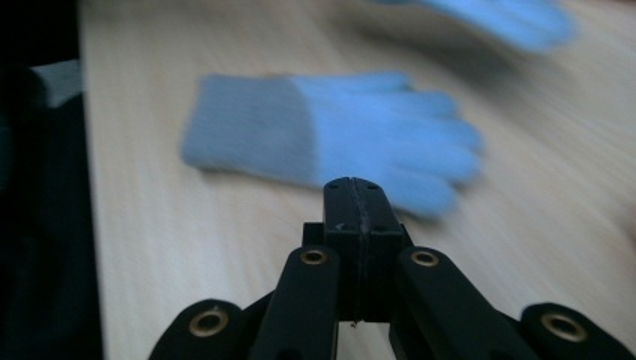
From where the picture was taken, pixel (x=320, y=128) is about 0.156 m away.
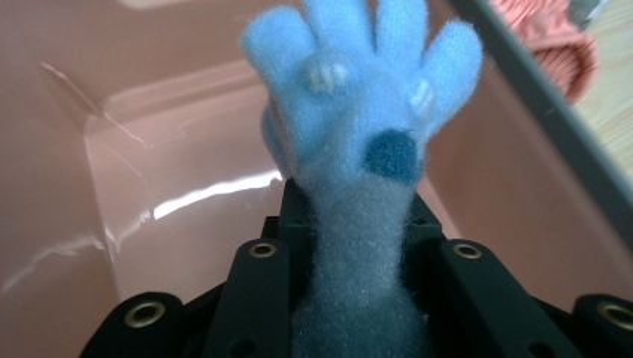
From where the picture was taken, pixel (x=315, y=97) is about 0.091 m away.
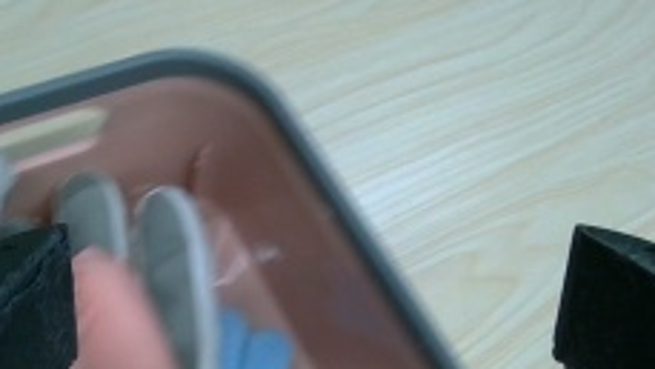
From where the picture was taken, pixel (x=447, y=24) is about 0.413 m away.
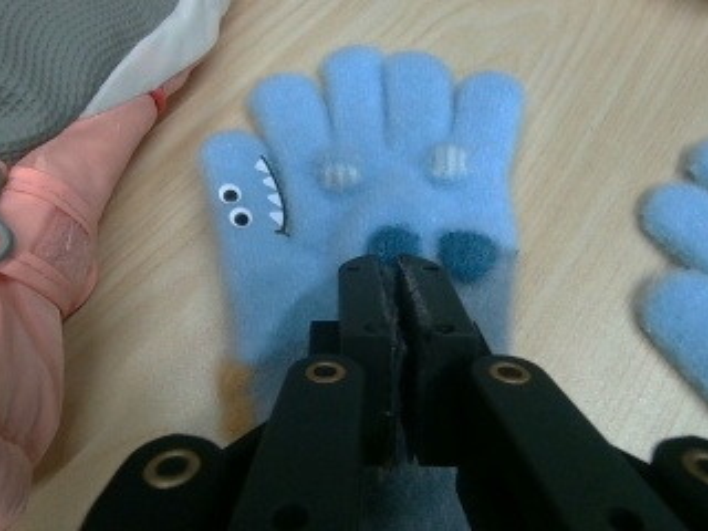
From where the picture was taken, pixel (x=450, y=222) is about 0.107 m away.
